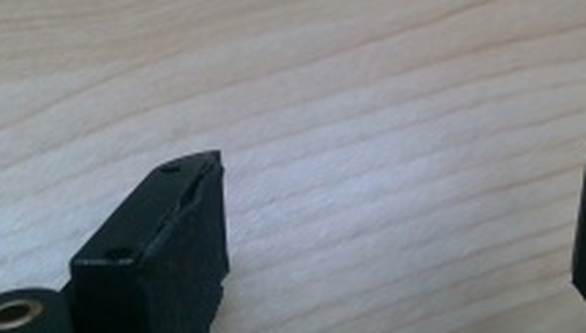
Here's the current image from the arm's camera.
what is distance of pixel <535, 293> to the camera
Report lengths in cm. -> 11.8 centimeters
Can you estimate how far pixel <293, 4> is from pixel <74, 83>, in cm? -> 5.5 centimeters
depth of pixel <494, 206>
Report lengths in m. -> 0.127 meters
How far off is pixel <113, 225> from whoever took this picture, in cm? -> 7.4 centimeters
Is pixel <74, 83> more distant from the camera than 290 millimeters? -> nope
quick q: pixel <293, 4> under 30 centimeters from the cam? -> yep
